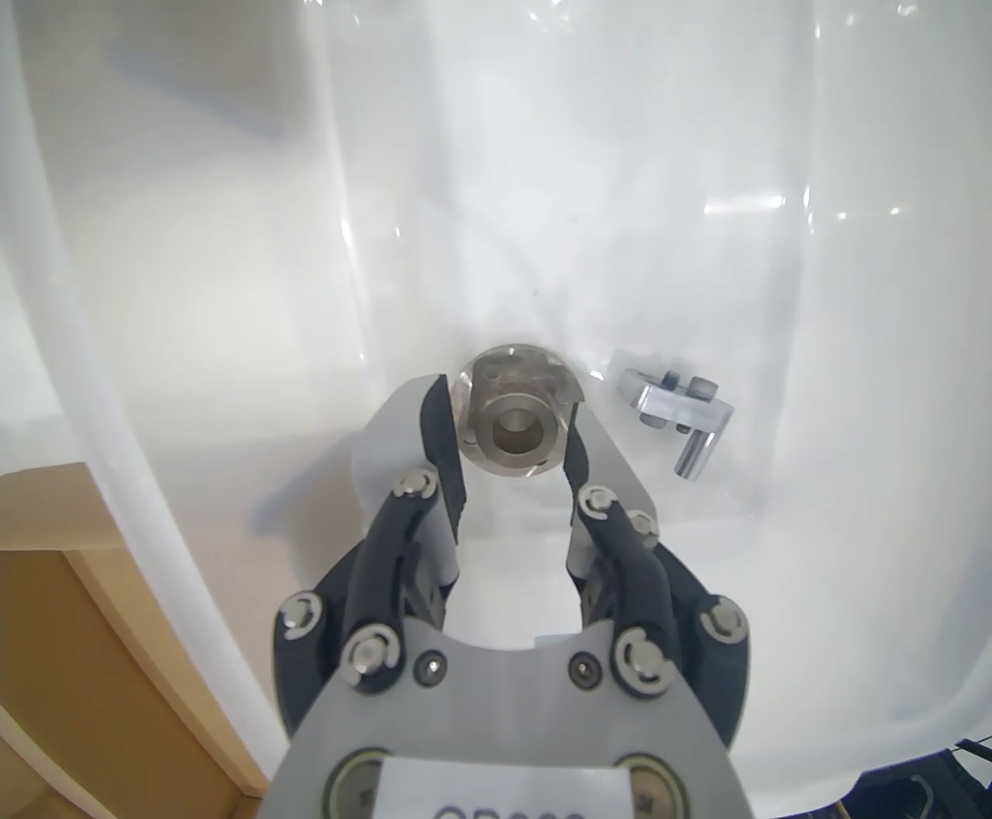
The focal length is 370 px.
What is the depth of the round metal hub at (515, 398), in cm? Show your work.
Actual span ≈ 4.9 cm
Endpoints: (490, 471), (534, 345)
Apparent span = √((534 − 490)² + (471 − 345)²) = 133 px
Depth = focal length × actual span / apparent span = 370 × 4.9 / 133 = 13.6 cm
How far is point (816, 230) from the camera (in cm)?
12.7
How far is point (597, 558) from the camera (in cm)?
7.9
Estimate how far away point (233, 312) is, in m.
0.08
